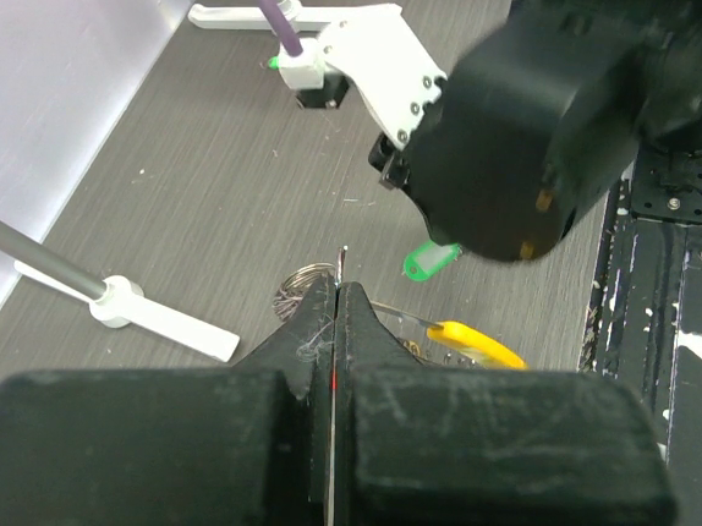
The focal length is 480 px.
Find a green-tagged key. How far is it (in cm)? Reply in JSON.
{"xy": [431, 257], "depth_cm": 35.2}
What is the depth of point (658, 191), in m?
0.455
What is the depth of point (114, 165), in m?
0.709
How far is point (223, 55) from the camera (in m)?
0.753
